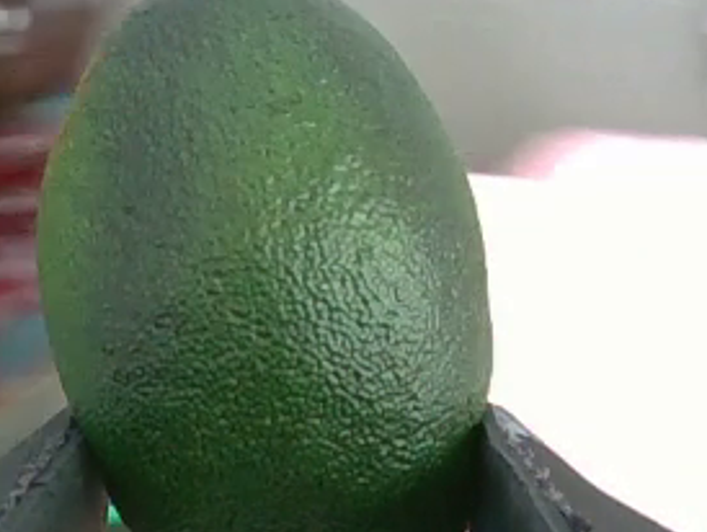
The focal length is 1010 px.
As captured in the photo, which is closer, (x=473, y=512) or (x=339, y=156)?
(x=339, y=156)

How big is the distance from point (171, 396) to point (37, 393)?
0.972 feet

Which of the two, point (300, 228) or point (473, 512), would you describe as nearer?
point (300, 228)

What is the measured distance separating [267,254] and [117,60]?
0.033 m

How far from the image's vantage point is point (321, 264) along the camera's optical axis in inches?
4.37

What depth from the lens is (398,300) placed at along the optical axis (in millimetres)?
114

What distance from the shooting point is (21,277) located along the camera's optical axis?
339mm

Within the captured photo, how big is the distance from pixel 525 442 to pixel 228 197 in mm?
50

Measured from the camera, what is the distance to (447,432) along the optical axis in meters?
0.122

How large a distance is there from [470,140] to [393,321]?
415 millimetres

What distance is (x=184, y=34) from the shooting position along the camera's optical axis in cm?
11.8

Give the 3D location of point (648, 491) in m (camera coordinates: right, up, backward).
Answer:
(0.100, -0.077, -0.348)

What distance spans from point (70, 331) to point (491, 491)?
5.6cm

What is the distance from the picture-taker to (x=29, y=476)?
4.38 inches

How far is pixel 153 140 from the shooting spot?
0.114 metres

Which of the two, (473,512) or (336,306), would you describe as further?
(473,512)

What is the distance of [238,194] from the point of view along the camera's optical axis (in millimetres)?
111

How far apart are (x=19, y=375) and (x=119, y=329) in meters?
0.275

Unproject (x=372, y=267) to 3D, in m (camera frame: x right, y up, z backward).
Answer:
(0.002, 0.000, -0.113)

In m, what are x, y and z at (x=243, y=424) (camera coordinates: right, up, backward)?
(-0.012, -0.018, -0.112)

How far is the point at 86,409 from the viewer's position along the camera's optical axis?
0.401ft
